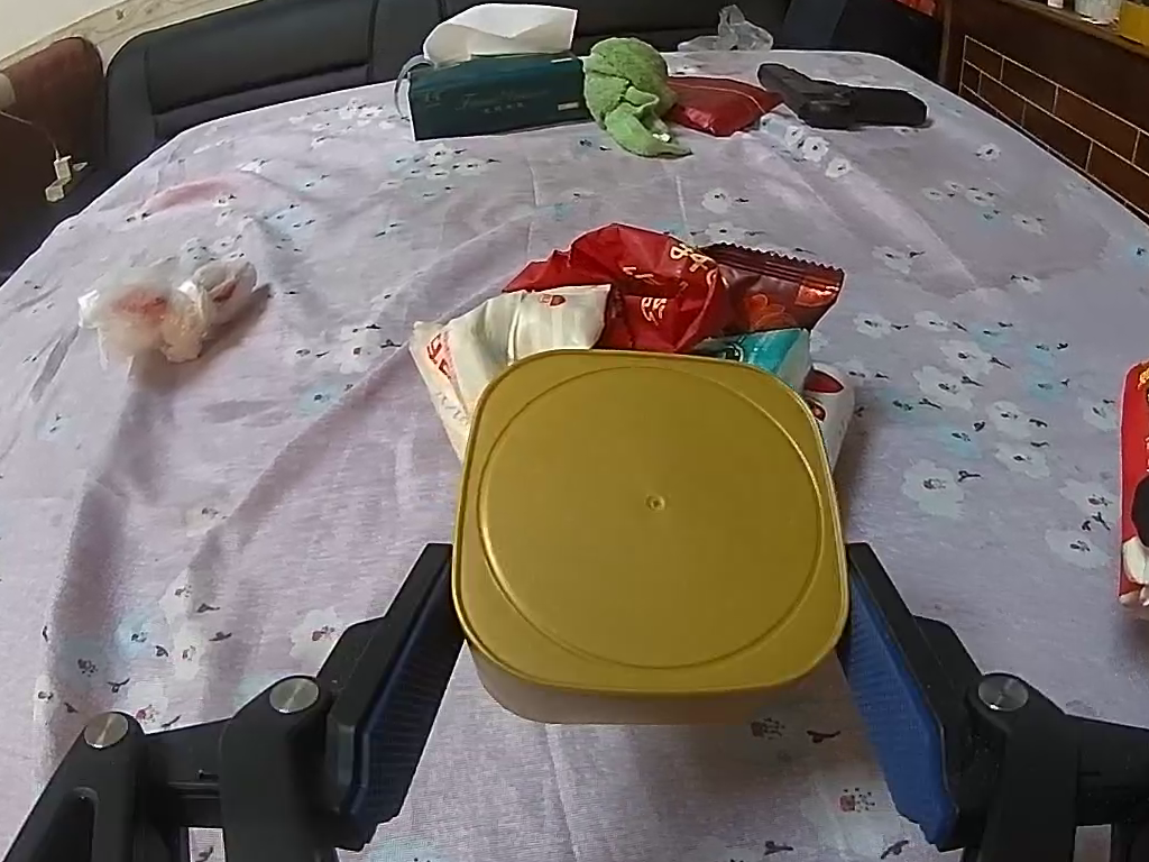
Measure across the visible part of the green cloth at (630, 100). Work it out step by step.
Real span ≈ 6.6 cm
Edge pixels: (588, 110), (672, 91)
Span in the image = √((672 - 588)² + (110 - 91)²) = 86 px
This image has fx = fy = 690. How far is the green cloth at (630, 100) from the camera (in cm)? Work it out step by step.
Distance = focal length × real span / span in the image = 690 × 6.6 / 86 = 53.0 cm
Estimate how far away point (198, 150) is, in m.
0.580
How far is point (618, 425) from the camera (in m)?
0.118
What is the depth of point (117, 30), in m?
1.363
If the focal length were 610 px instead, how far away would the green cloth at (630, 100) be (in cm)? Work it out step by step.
Distance = focal length × real span / span in the image = 610 × 6.6 / 86 = 46.8 cm
